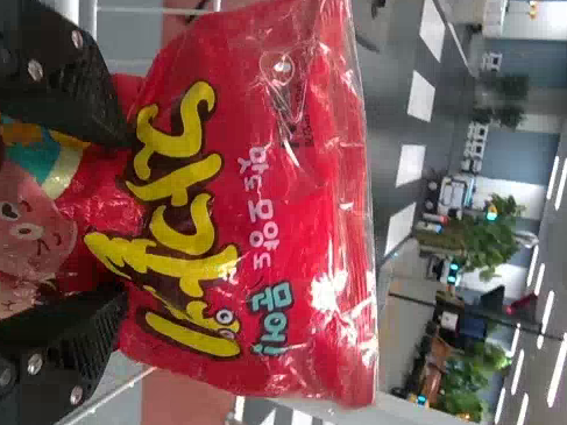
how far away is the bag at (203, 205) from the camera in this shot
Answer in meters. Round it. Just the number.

0.17

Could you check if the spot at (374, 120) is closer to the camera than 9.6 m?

yes

